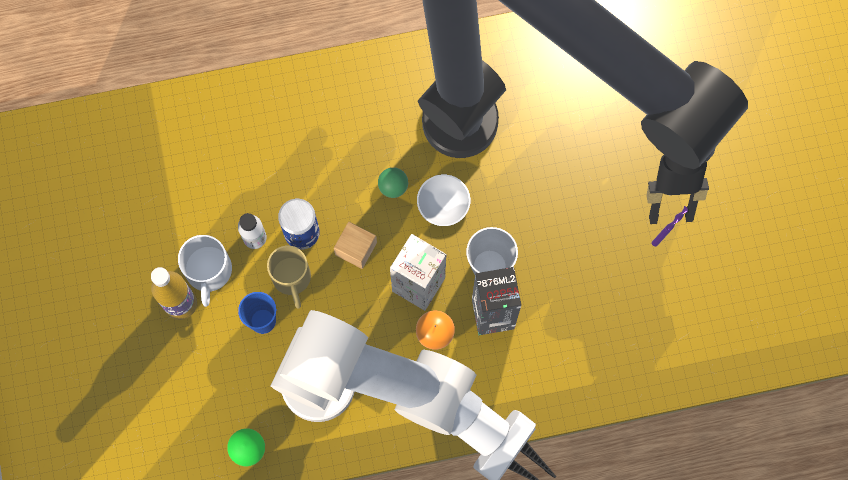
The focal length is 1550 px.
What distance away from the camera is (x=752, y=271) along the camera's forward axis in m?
2.86

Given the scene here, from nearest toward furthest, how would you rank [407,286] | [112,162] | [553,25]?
1. [553,25]
2. [407,286]
3. [112,162]

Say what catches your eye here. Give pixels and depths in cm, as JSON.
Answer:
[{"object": "ball", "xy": [393, 182], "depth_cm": 284.6}, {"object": "cup", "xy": [491, 250], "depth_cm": 286.6}]

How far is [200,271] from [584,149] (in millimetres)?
753

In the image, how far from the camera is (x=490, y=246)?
2847 millimetres

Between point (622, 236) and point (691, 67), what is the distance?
631mm

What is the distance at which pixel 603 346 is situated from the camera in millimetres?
2827

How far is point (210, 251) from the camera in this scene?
2.87 meters

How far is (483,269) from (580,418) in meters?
0.33

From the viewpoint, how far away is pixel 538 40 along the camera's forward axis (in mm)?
2973

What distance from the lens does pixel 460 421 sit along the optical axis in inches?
101.02

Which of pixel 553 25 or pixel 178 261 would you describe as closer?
pixel 553 25

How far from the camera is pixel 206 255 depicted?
9.403 feet

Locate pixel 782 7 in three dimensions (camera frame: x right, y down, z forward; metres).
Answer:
(0.691, -0.448, 2.988)

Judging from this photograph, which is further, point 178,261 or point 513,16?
point 513,16

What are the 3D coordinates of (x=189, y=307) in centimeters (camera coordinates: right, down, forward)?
(-42.3, 12.2, 279.4)

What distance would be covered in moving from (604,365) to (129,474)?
0.88 meters

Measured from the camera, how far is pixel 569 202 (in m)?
2.89
